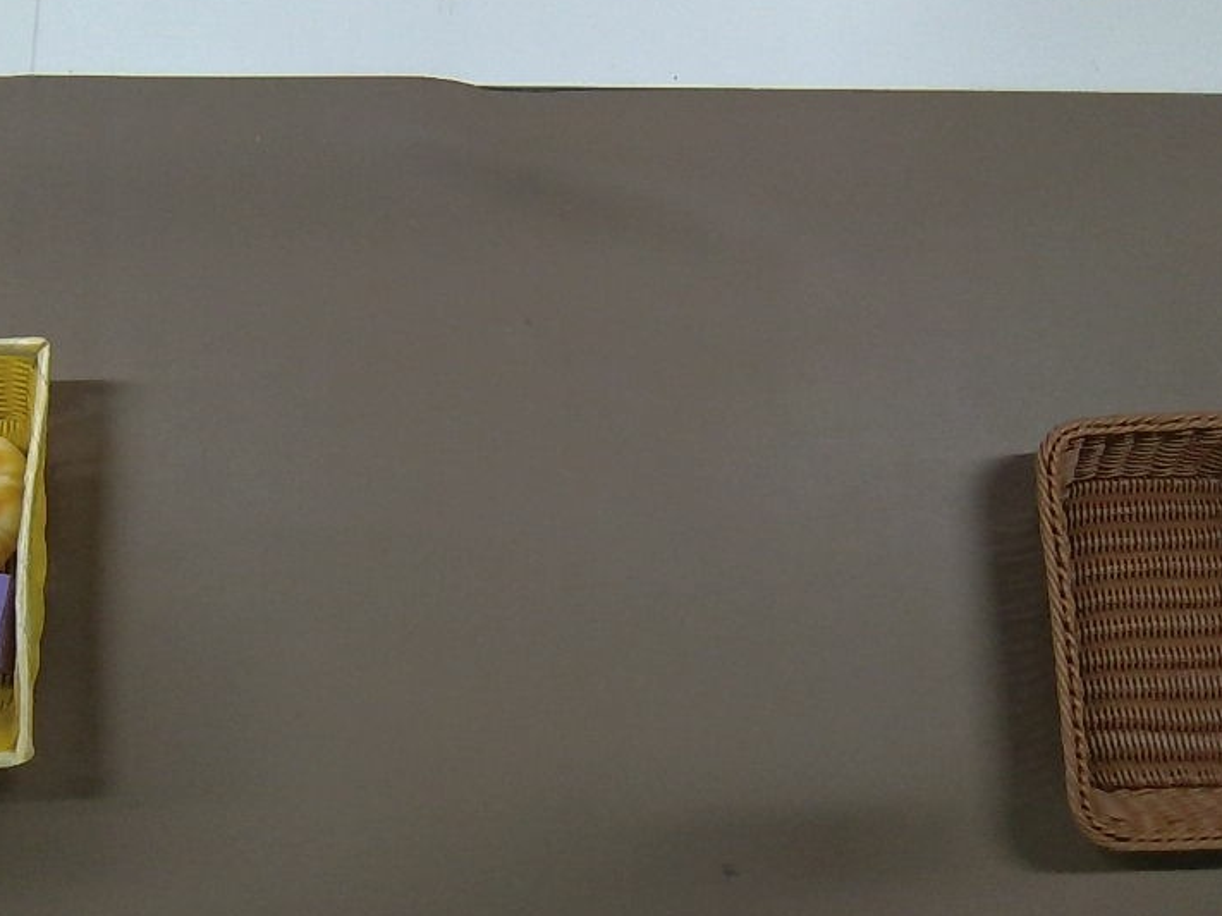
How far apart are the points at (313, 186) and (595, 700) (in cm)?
45.4
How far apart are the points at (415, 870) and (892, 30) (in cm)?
75.5
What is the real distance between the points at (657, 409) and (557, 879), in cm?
35.5
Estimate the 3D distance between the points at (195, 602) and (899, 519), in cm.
53.0
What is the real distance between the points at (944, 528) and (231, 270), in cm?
57.7
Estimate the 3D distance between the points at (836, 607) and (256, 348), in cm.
47.9
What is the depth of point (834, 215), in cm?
92.2
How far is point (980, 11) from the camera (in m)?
0.95
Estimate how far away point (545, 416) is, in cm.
89.4
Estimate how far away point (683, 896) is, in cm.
85.0
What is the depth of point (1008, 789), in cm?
85.8
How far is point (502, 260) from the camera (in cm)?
91.5
